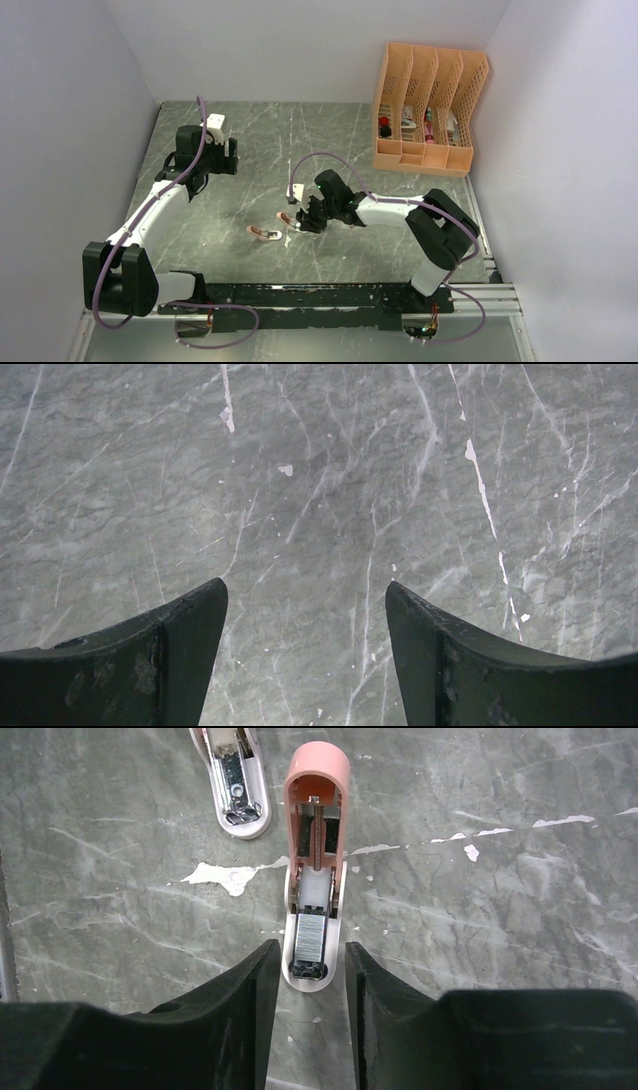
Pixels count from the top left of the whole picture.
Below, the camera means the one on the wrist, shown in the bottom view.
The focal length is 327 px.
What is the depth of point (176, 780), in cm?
17.5
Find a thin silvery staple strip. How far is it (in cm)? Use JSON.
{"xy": [308, 935], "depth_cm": 15.5}
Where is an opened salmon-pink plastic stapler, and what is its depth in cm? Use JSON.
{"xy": [316, 773], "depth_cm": 10.2}
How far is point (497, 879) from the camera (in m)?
0.167
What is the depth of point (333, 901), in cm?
15.6
